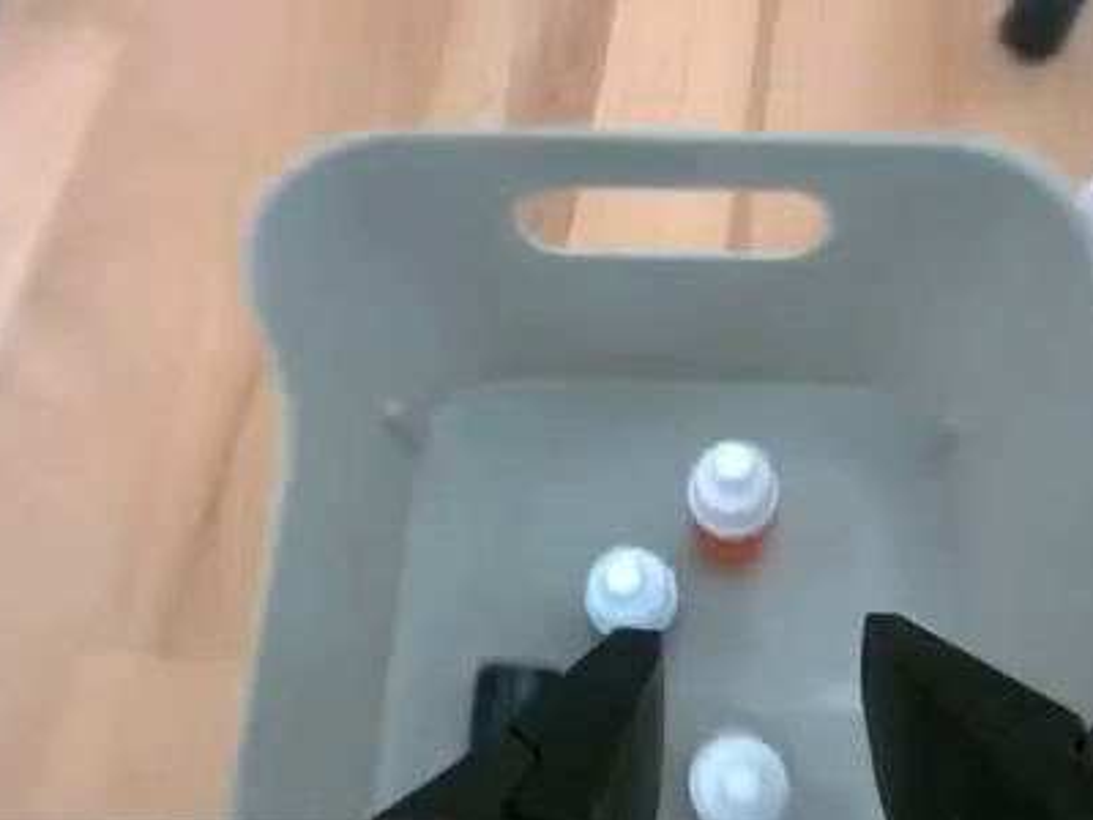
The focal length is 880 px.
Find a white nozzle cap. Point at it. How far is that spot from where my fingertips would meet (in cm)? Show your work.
Where the fingertips would meet: pixel (764, 652), depth ~ 10.9 cm
White nozzle cap: pixel (629, 586), depth ~ 17.7 cm
Forward = object depth - fingertip depth = 17.7 - 10.9 = 6.8 cm
Right of the fingertips ~ -2.0 cm
Down from the fingertips ~ -0.2 cm
Total distance = sqrt(forward**2 + right**2 + down**2) = sqrt(6.8**2 + (-2.0)**2 + (-0.2)**2) = 7.1 cm
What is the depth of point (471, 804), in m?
0.06
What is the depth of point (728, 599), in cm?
19.3
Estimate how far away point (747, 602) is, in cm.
19.3
